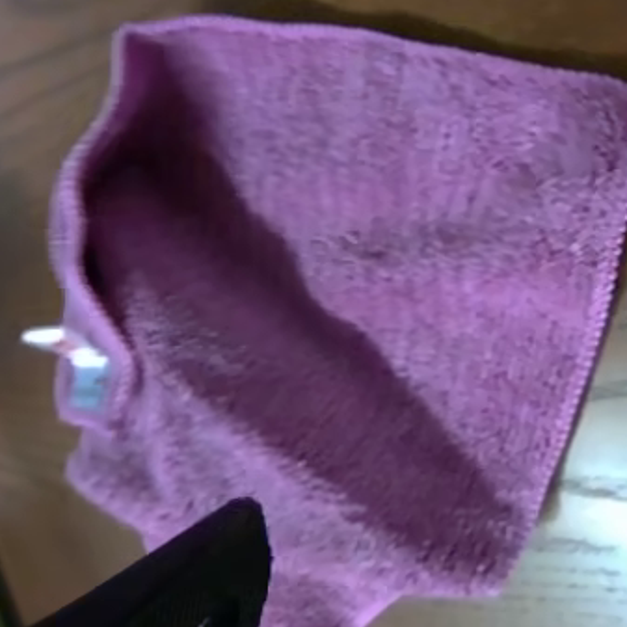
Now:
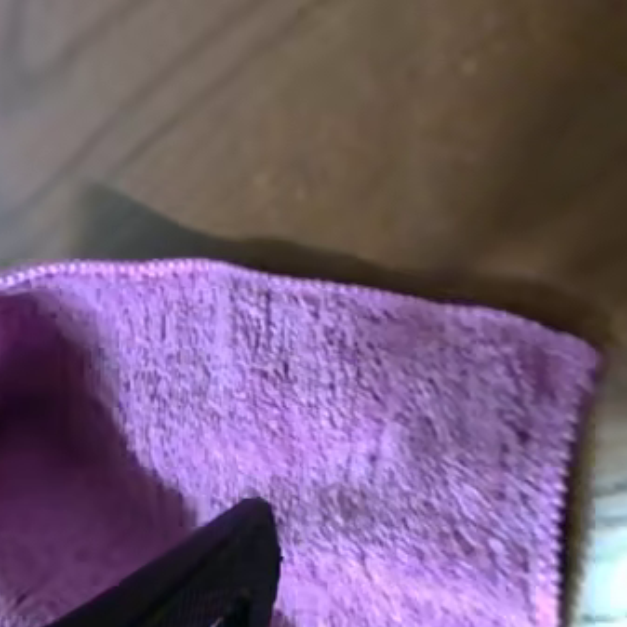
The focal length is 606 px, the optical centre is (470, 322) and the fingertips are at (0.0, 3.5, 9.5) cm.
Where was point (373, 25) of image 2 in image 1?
out of view
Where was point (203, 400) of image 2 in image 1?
[324, 150]
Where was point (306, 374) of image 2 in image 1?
[427, 124]
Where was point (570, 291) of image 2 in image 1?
out of view
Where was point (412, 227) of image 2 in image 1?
[532, 9]
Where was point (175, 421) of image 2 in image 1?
[293, 169]
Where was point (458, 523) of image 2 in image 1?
[547, 233]
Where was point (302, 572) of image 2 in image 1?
[399, 288]
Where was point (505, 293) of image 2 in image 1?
[608, 63]
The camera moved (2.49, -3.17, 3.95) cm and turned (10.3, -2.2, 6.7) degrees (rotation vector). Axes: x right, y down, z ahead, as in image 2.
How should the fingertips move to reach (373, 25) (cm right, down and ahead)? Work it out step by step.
Match in image 1: out of view, so can't triangulate
Depth ≈ 11.2 cm
Right of the camera = (x - centre x) × depth / focal length = (373 - 470) × 11.2 / 606 = -1.8 cm
Down from the camera = (y - centre y) × depth / focal length = (25 - 322) × 11.2 / 606 = -5.5 cm
Offset = (right, down, depth) - fingertips = (-1.8, -5.5, 11.2) - (0.0, 3.5, 9.5) = (-1.8, -9.0, 1.7) cm
Would closing now pinch that exact spot? no
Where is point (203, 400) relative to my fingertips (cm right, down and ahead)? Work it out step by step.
Match in image 1: (324, 150)
Lens distortion: small
Corrected for the turn = (324, 150) rotated by (-10.3, 2.2, -6.7) degrees = (340, 280)
Shift in x = 340 - 203 = 137 px
Pixels from centre = 340 - 470 = -130 px
Depth = (focal length × move right - pixels from centre × move ahead) / shift = (606 × 2.49 - (-130) × 3.95) / 137 = (1508.94 - (-513.5)) / 137 = 2022.44 / 137 = 14.8 cm
Right of the camera = (x - centre x) × depth / focal length = (203 - 470) × 14.8 / 606 = -6.5 cm
Down from the camera = (y - centre y) × depth / focal length = (400 - 322) × 14.8 / 606 = 1.9 cm
Offset = (right, down, depth) - fingertips = (-6.5, 1.9, 14.8) - (0.0, 3.5, 9.5) = (-6.5, -1.6, 5.3) cm
Would closing now pinch that exact spot? no
